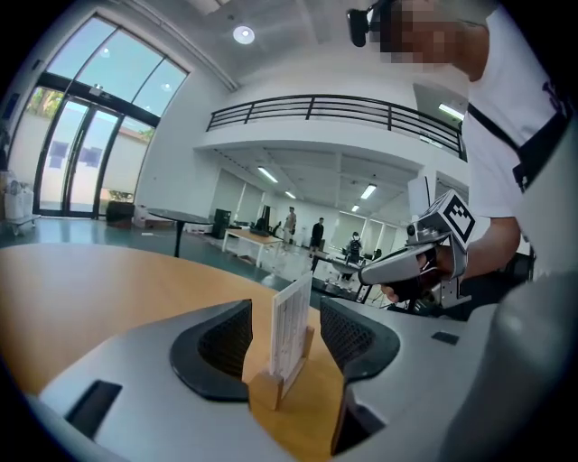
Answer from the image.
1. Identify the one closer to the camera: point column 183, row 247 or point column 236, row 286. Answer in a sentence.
Pretty sure it's point column 236, row 286.
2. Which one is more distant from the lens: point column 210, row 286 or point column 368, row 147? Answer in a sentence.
Point column 368, row 147 lies farther out.
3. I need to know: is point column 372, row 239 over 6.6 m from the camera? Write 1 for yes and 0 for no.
0
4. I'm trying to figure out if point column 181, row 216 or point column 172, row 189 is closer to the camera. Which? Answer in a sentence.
That would be point column 181, row 216.
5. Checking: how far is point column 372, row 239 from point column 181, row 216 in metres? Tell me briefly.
Estimated: 5.54 m.
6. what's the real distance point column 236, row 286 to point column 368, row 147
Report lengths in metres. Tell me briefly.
Just about 2.37 m.
